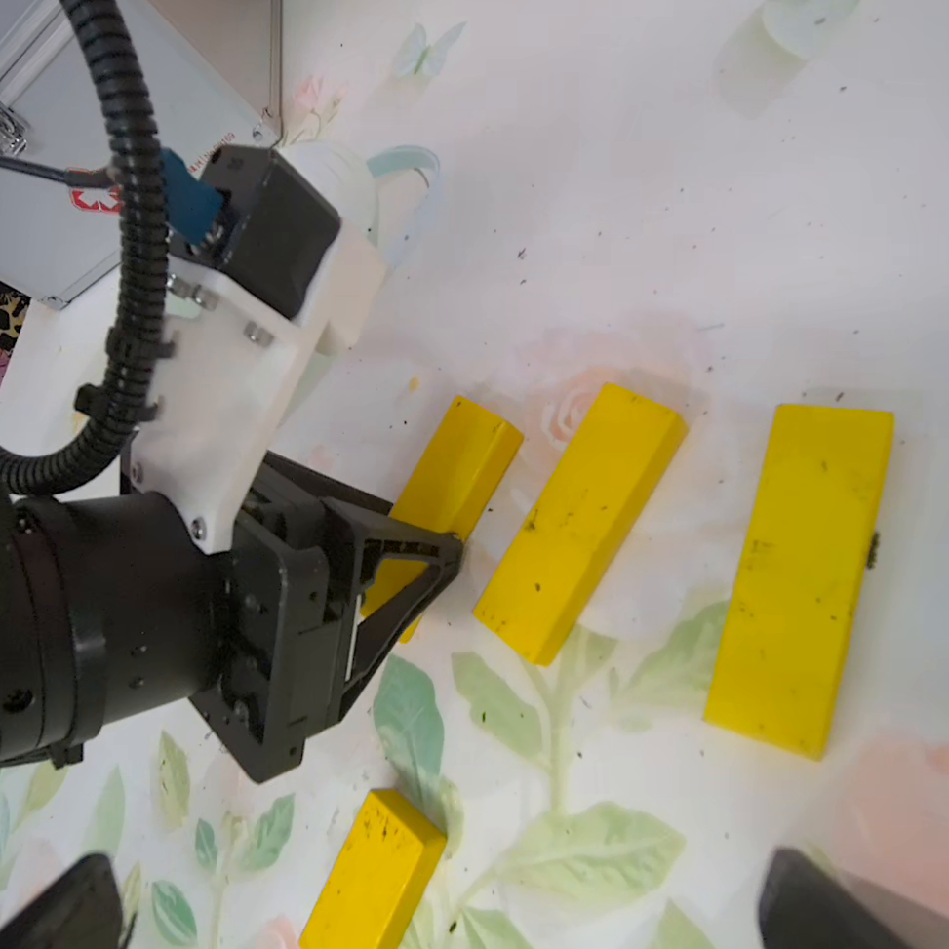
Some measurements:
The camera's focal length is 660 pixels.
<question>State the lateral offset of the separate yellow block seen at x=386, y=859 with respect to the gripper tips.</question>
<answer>Lining my fingers up with the separate yellow block seen at x=386, y=859 takes a sideways move of 1.9cm to the left.</answer>
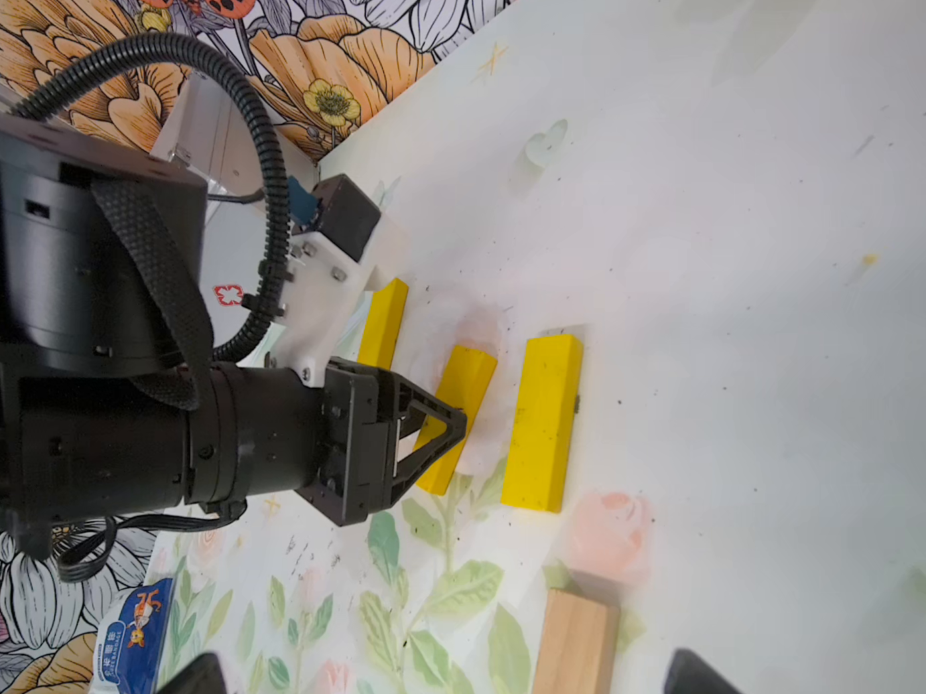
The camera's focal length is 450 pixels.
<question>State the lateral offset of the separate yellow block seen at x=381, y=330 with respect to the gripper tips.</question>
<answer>Lining my fingers up with the separate yellow block seen at x=381, y=330 takes a sideways move of 5.5cm to the left.</answer>
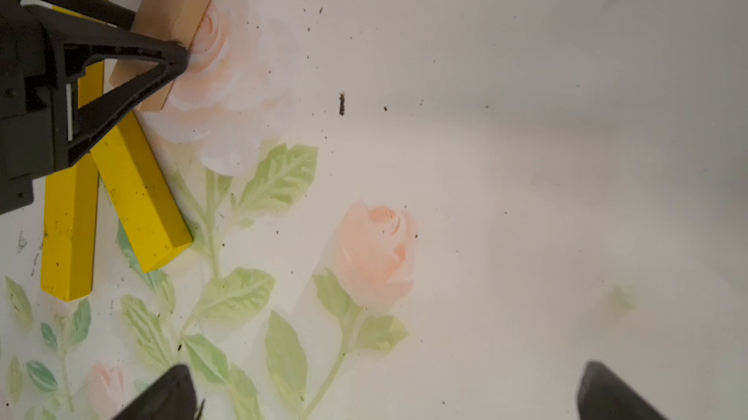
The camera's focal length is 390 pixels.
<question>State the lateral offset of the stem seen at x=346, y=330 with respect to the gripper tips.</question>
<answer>Lining my fingers up with the stem seen at x=346, y=330 takes a sideways move of 2.1cm to the left.</answer>
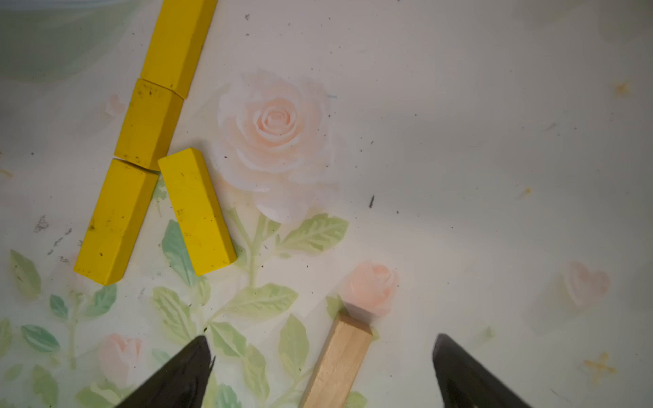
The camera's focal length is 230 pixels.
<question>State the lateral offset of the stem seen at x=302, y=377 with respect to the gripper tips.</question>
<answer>Lining my fingers up with the stem seen at x=302, y=377 takes a sideways move of 1.6cm to the left.</answer>
